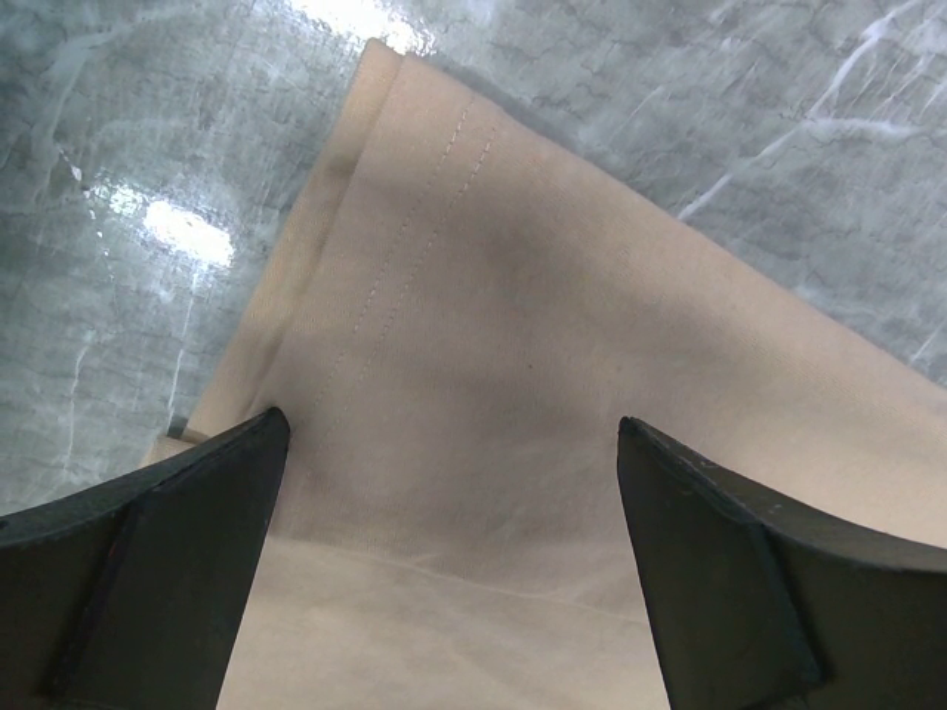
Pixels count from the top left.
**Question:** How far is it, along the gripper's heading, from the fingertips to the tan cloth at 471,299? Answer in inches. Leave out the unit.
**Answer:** 0.9

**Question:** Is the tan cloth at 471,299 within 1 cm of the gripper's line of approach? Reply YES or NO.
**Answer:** NO

